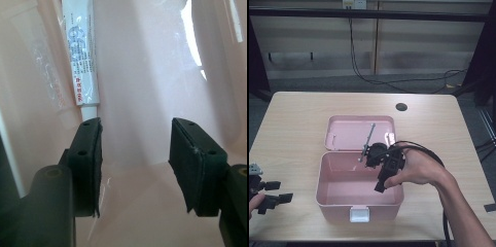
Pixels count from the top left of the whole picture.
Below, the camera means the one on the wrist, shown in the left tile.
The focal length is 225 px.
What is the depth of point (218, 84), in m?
0.209
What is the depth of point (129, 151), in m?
0.230
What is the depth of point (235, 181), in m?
0.065
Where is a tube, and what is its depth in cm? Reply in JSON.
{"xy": [79, 57], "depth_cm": 20.5}
